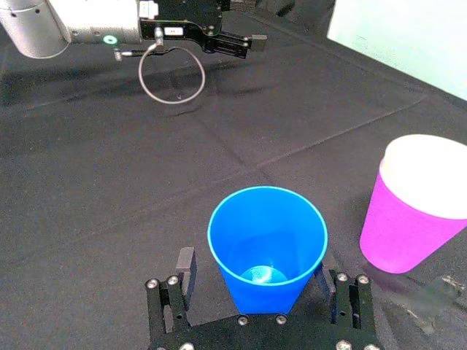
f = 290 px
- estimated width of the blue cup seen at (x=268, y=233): 0.066 metres.
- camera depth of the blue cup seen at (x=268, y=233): 0.204 metres.
